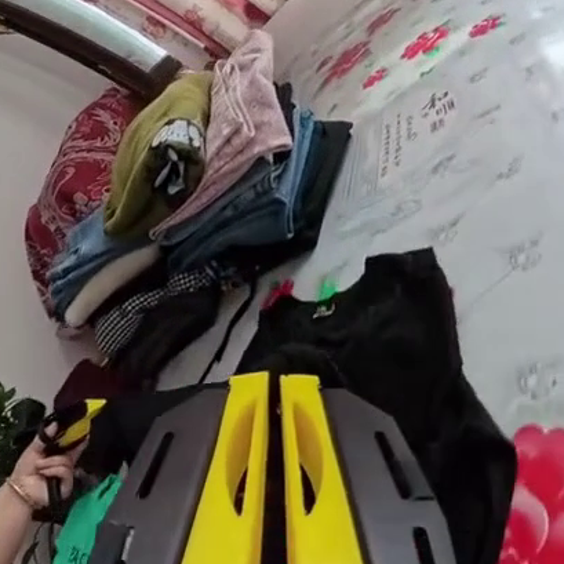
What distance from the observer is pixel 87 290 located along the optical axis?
0.905 meters

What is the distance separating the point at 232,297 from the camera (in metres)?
0.967

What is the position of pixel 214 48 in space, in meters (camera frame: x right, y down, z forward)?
(-0.288, -1.109, 1.688)

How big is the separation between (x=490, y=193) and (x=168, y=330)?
0.796 m

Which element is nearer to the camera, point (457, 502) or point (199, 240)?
point (457, 502)

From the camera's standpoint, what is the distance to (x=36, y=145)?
1.826m

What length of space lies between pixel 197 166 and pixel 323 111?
2.171 feet

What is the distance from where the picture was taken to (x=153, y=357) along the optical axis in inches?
40.10

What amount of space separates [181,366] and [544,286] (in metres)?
0.848

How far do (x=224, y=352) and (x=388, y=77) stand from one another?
838 mm

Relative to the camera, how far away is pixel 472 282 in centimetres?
45.0

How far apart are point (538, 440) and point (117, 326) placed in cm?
94.9

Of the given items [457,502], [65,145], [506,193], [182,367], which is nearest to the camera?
[457,502]

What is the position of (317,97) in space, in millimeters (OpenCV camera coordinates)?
(130, -653, 1323)

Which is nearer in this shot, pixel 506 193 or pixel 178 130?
pixel 506 193

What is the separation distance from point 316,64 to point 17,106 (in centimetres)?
160.3

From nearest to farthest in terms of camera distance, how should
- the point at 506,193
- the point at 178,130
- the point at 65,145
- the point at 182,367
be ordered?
1. the point at 506,193
2. the point at 178,130
3. the point at 182,367
4. the point at 65,145

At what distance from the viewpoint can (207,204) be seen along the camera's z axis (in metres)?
0.766

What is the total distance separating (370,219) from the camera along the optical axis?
695 mm

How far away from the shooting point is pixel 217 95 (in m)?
0.722

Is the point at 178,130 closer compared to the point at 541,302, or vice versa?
the point at 541,302

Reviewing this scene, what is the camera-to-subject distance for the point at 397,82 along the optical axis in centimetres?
93.6

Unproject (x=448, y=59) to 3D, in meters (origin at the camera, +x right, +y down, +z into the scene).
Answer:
(0.380, -0.528, 0.804)
